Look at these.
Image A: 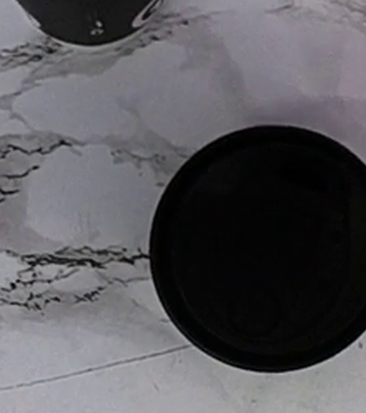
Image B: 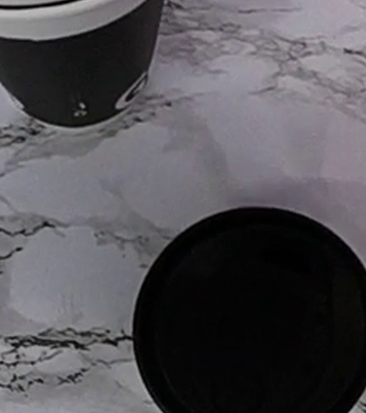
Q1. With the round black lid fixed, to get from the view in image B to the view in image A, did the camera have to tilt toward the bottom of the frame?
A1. Yes.

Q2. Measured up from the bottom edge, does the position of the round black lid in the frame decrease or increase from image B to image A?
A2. Increase.

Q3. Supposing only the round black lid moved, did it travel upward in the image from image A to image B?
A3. No.

